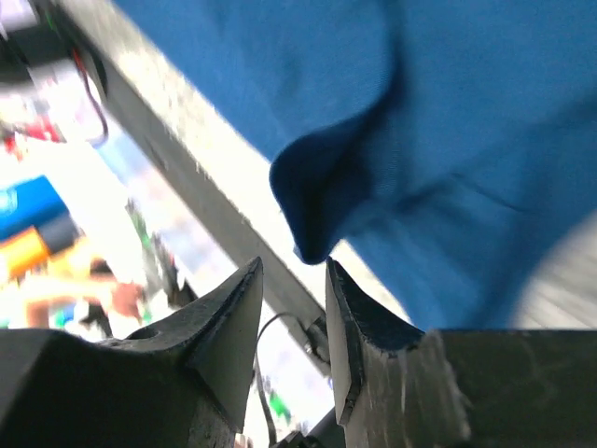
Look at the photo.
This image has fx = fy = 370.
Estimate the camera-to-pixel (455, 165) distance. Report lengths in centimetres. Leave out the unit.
13.2

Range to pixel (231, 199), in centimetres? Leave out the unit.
36.0

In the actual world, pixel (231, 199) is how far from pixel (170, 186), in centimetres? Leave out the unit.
18.3

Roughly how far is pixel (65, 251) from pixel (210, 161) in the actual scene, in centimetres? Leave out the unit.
250.3

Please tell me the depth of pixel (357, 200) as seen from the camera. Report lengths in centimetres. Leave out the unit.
17.5

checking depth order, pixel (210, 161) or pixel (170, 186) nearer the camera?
pixel (210, 161)

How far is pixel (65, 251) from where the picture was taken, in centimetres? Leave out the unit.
236.1

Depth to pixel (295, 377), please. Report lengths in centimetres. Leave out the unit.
54.6

